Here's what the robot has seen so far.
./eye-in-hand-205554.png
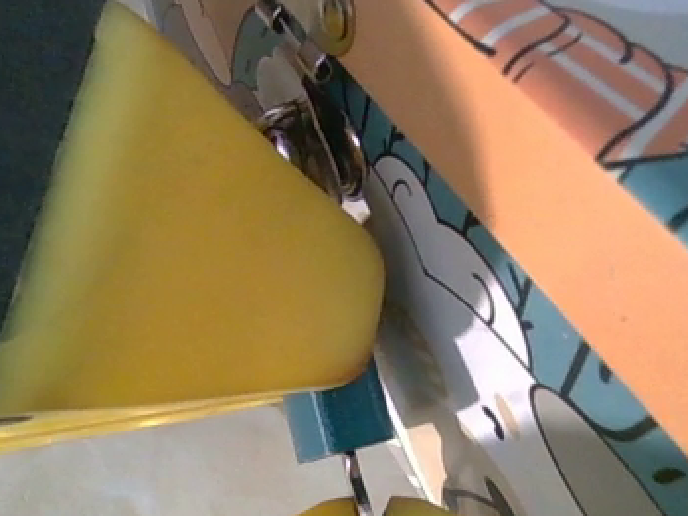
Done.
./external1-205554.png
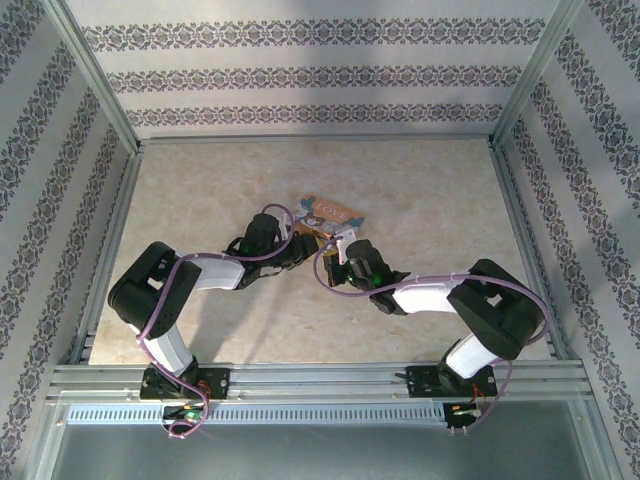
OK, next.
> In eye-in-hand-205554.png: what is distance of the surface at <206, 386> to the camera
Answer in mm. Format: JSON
{"result_mm": 69}
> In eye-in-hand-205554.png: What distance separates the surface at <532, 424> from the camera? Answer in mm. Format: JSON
{"result_mm": 76}
